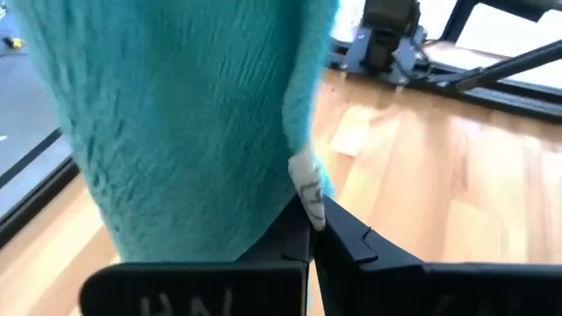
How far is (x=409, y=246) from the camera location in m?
0.355

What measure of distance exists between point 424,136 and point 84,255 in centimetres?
51.8

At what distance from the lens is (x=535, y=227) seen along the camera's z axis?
36.2 centimetres

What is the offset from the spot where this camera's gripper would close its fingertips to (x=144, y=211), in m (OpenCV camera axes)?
(-0.065, 0.001, 0.002)

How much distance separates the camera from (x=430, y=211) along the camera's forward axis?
381 mm

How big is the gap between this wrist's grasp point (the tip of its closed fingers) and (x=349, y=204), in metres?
0.296

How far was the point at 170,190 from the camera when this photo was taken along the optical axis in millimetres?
109

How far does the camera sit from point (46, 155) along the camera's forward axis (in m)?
1.524

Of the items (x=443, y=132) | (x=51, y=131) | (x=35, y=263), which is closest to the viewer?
(x=35, y=263)

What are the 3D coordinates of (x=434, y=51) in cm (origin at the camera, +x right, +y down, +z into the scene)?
(31.2, -22.8, 58.5)

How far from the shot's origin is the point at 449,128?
465 millimetres

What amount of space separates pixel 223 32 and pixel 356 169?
363mm

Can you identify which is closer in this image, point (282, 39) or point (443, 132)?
point (282, 39)

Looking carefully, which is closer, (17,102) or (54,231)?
(54,231)

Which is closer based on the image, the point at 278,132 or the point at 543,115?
the point at 278,132

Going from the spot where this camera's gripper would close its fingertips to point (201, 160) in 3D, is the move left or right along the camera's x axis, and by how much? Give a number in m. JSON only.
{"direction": "left", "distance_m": 0.041}

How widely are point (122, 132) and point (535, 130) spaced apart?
1.927 ft

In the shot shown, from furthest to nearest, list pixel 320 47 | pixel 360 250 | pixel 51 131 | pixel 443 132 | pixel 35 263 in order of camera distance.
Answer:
pixel 51 131
pixel 443 132
pixel 35 263
pixel 320 47
pixel 360 250

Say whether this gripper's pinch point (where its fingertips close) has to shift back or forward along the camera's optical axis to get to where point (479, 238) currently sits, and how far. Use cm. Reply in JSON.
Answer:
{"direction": "forward", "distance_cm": 24.7}

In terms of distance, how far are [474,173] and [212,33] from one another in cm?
44.6

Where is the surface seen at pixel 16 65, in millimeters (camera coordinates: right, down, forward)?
(-1931, -692, 2034)

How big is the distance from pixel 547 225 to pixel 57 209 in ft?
2.184

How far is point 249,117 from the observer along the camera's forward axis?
0.102m

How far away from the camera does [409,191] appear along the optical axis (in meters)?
0.399

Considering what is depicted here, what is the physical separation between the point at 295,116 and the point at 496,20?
799 mm

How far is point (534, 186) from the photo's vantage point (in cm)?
39.7

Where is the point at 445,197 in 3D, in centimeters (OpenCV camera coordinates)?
(22.5, 5.0, 39.2)
